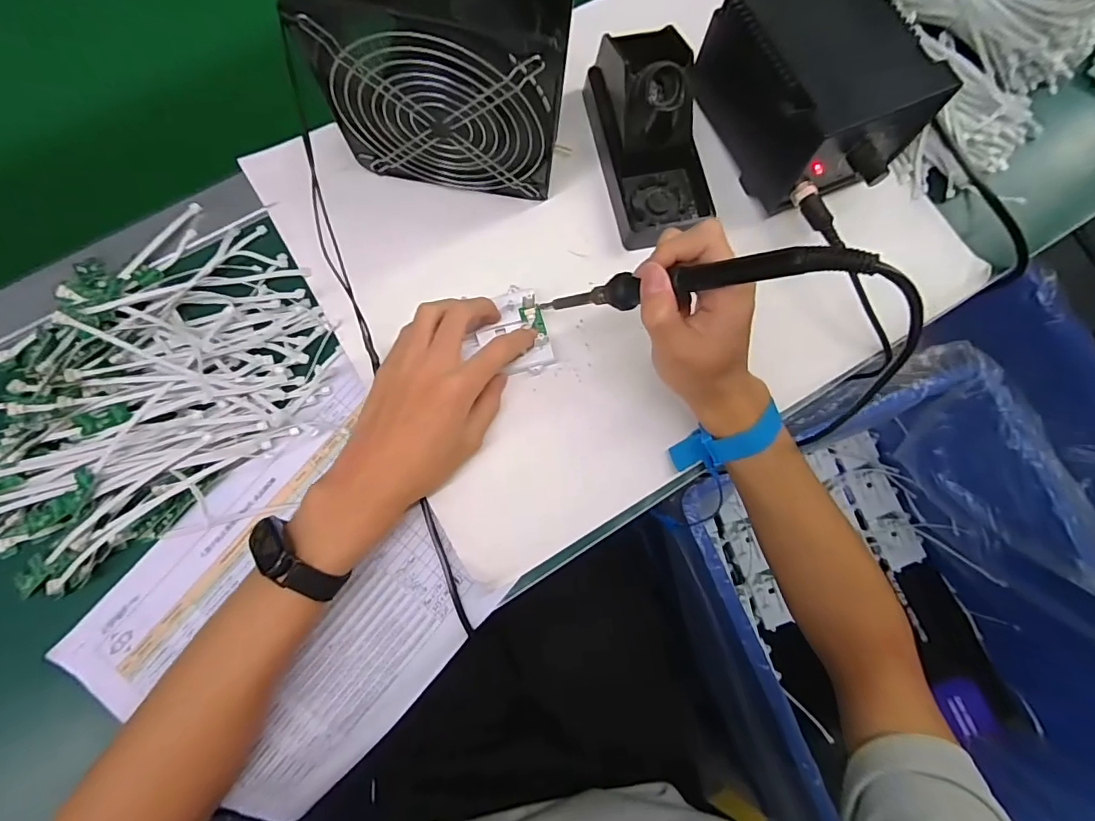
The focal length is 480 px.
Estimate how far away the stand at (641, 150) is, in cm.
37.2
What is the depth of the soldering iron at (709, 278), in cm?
28.0
